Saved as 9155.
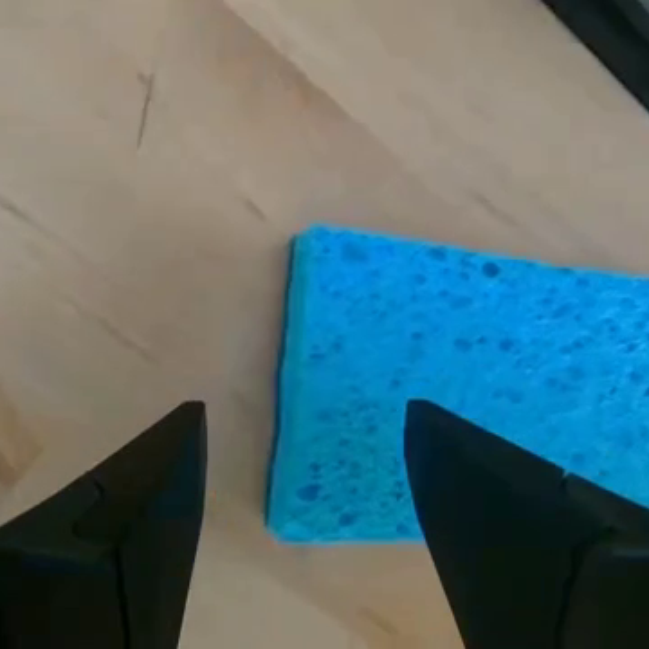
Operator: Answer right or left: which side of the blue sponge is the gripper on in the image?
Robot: left
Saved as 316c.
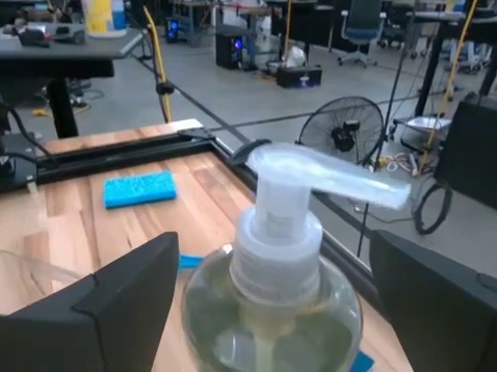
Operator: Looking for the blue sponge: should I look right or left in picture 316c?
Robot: left
